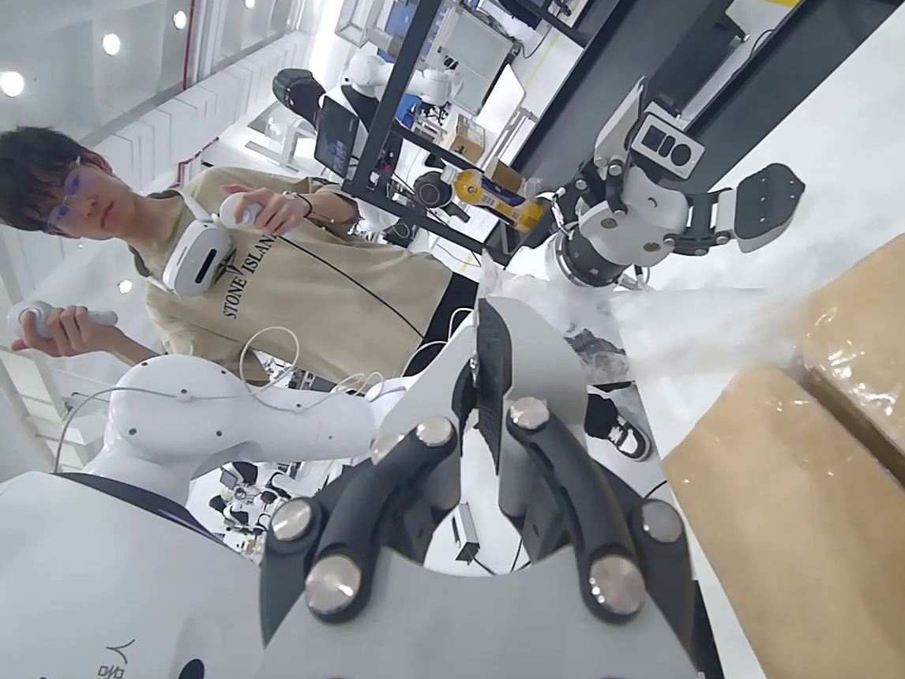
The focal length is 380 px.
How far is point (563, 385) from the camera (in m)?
0.098
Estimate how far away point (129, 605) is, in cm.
22.3
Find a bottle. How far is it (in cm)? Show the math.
Location: (471, 186)
Endpoints: (457, 178), (537, 221)
Apparent size = sqrt((537 - 457)^2 + (221 - 178)^2) = 91 px
Actual size ≈ 16.8 cm
Distance = focal length * actual size / apparent size = 380 * 16.8 / 91 = 70.2 cm
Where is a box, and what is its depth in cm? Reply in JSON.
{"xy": [865, 618], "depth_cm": 15.5}
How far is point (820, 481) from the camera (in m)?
0.188
